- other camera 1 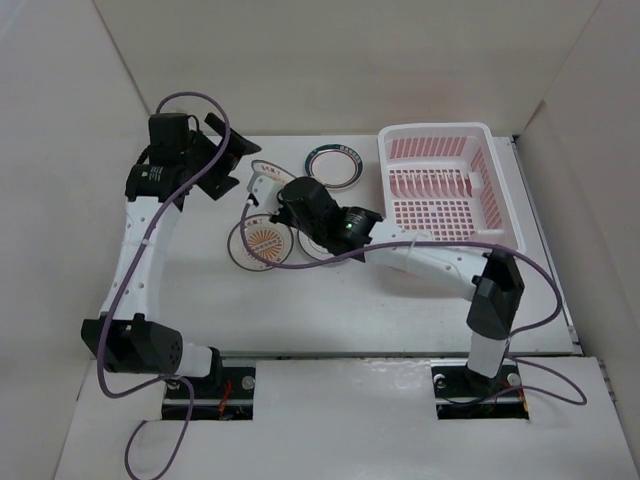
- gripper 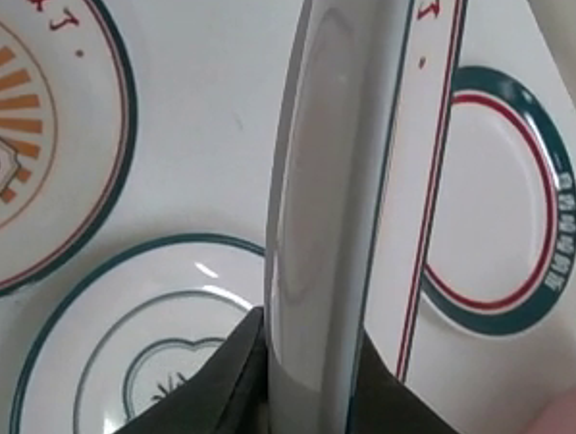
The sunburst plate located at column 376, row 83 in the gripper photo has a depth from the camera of 9.3 cm.
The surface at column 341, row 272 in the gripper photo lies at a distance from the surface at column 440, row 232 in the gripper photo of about 39.0 cm.
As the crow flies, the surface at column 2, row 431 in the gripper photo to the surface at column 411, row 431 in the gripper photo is 29.0 cm.
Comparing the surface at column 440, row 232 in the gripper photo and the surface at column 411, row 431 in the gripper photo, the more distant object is the surface at column 440, row 232 in the gripper photo.
